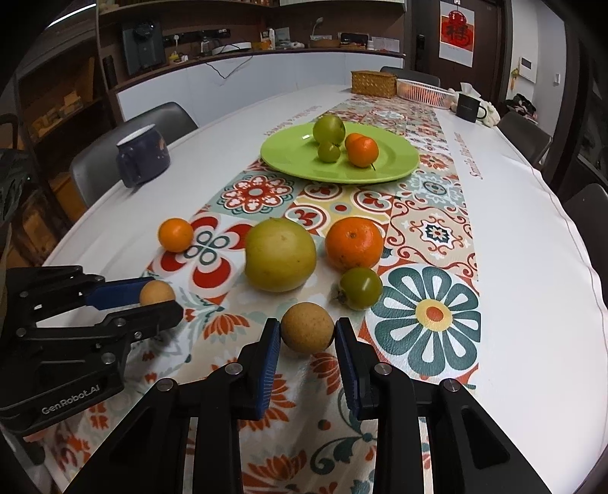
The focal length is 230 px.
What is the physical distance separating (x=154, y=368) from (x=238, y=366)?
4.05 inches

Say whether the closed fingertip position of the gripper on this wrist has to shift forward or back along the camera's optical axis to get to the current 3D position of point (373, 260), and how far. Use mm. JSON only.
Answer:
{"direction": "forward", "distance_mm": 27}

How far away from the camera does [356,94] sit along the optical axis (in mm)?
704

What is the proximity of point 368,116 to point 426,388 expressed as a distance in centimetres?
56.3

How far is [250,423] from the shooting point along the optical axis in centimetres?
10.9

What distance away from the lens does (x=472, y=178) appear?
0.28 m

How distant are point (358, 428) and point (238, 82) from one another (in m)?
1.56

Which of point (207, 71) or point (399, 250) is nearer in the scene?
point (399, 250)

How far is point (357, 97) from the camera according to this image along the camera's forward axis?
0.65m

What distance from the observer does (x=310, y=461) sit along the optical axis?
93mm

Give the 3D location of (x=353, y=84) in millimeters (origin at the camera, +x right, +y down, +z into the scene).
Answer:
(173, -675, 692)

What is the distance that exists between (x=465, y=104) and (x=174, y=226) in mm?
926

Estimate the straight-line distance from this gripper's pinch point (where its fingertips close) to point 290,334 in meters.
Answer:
0.02

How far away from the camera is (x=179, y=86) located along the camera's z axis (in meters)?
0.75

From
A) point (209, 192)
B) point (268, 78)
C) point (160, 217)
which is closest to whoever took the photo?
point (160, 217)

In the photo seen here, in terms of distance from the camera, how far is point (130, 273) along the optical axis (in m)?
0.18

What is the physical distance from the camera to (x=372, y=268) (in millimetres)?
178

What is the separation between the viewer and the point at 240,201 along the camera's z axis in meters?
0.24

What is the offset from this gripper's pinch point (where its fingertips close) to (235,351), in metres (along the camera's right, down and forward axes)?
(-0.047, 0.022, 0.010)

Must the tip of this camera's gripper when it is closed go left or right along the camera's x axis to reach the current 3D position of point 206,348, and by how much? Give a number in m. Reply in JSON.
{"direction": "left", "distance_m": 0.069}

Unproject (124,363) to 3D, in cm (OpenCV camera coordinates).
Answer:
(-8.5, 4.7, 7.6)

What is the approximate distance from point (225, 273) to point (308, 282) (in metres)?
0.07

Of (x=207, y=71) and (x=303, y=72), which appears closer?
(x=207, y=71)

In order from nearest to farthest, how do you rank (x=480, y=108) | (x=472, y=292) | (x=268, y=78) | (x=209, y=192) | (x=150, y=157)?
(x=472, y=292) < (x=209, y=192) < (x=150, y=157) < (x=480, y=108) < (x=268, y=78)

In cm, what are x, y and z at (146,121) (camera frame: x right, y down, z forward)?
(-40.6, -35.5, 40.7)

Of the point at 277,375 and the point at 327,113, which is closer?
the point at 277,375

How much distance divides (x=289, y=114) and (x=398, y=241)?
0.47 m
